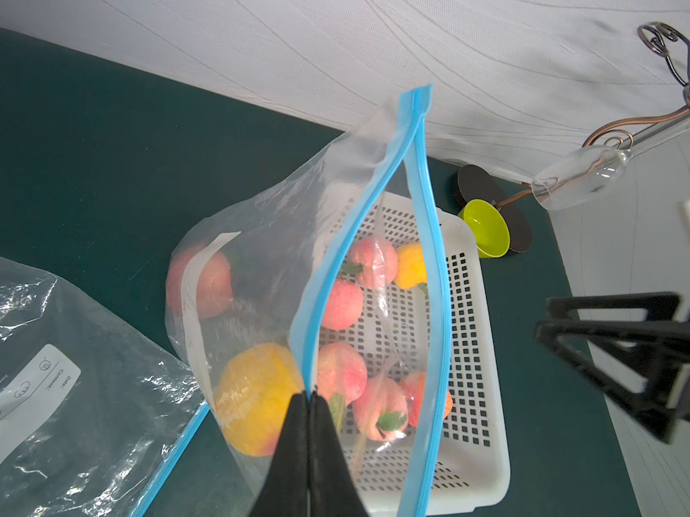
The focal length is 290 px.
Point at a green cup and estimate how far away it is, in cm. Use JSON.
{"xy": [484, 233], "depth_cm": 59.4}
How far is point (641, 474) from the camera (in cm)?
54.5
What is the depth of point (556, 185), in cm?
43.6
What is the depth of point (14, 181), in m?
0.358
